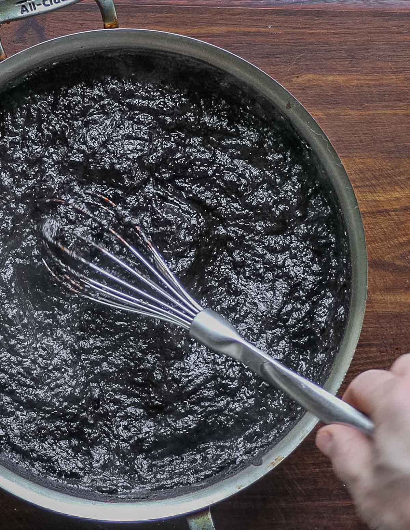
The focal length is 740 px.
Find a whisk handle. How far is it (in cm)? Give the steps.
Pixel: (275, 372)
Endpoints: (194, 318), (370, 433)
Size in pixels = √((370 − 194)² + (433 − 318)²) = 210 px
Actual size ≈ 11.3 cm
Depth = focal length × actual size / size in pixels = 740 × 11.3 / 210 = 39.8 cm
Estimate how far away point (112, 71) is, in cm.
50.7
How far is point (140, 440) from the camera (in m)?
0.50
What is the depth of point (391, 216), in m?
0.54
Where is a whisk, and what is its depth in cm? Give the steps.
Pixel: (158, 293)
Endpoints: (44, 205), (370, 433)
Size in pixels = √((370 − 44)² + (433 − 205)²) = 398 px
Actual size ≈ 27.7 cm
Depth = focal length × actual size / size in pixels = 740 × 27.7 / 398 = 51.5 cm
